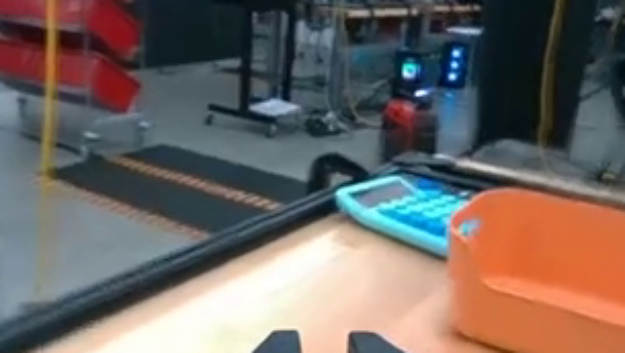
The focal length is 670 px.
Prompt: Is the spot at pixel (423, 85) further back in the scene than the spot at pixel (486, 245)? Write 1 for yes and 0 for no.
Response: 1

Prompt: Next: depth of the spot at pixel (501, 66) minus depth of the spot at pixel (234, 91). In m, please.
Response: -1.42 m

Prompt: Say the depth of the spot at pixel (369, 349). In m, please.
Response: 0.10 m

